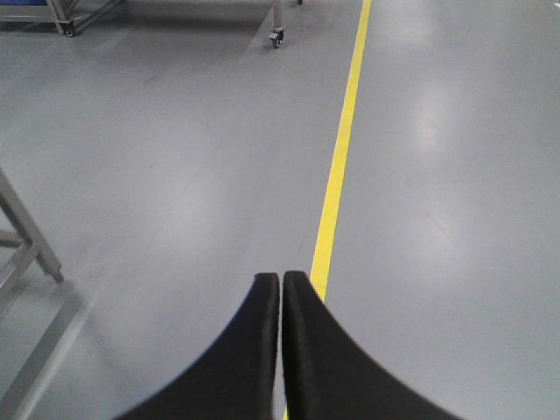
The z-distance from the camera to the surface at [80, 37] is 111.7 in.
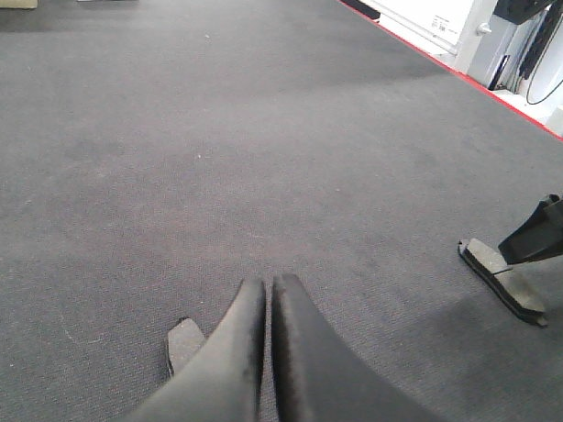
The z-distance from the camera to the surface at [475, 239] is 20.1 in.
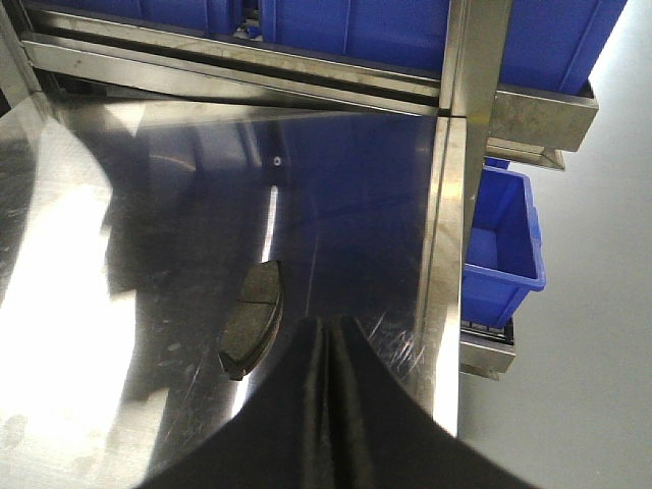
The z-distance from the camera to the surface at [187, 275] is 17.6 in.
